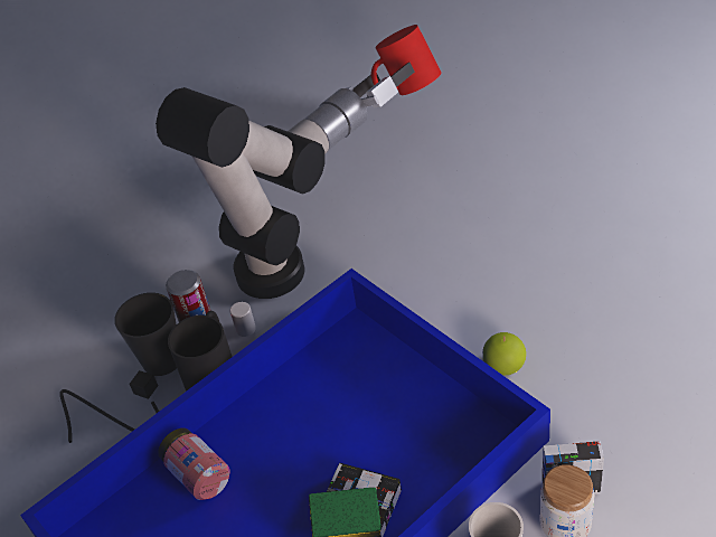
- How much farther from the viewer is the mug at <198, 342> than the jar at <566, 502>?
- The mug at <198, 342> sits 0.31 meters further back.
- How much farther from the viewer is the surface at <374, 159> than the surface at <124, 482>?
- The surface at <374, 159> sits 0.44 meters further back.
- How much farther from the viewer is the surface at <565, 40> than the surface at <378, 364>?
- The surface at <565, 40> sits 0.53 meters further back.
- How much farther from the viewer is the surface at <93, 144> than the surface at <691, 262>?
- The surface at <93, 144> sits 0.40 meters further back.
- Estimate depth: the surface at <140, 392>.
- About 1.54 meters.
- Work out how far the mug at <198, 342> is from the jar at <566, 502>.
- Estimated: 0.61 meters.
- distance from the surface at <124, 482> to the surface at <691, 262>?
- approx 0.94 meters
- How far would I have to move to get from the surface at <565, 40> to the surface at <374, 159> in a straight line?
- Around 0.51 meters.
